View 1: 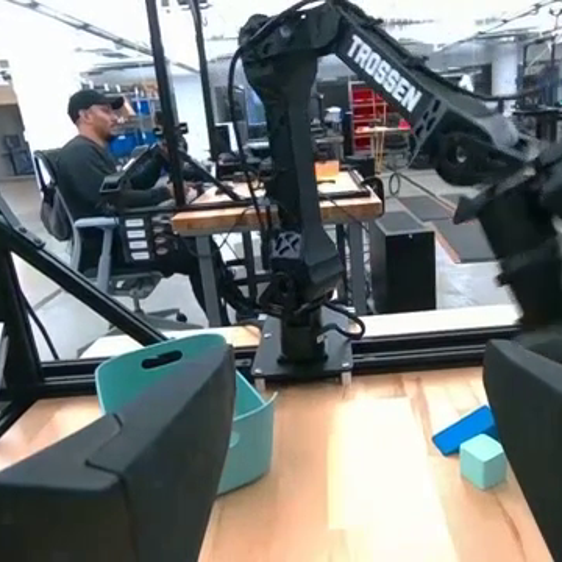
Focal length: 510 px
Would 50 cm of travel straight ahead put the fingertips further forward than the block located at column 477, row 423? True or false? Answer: true
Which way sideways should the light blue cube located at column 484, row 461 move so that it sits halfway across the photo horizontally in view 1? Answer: left
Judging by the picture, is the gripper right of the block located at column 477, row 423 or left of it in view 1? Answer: left
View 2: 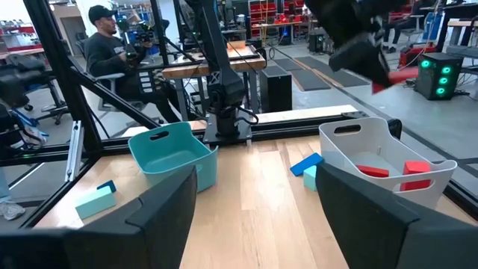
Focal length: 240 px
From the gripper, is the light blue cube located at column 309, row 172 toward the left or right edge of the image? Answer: right
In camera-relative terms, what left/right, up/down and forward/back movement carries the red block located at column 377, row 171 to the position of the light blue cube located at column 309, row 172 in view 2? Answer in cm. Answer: 11.9 left, then 0.2 down, then 1.0 forward
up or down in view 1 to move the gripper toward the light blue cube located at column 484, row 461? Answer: down
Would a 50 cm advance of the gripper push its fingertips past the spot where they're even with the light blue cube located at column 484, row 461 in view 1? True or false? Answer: true
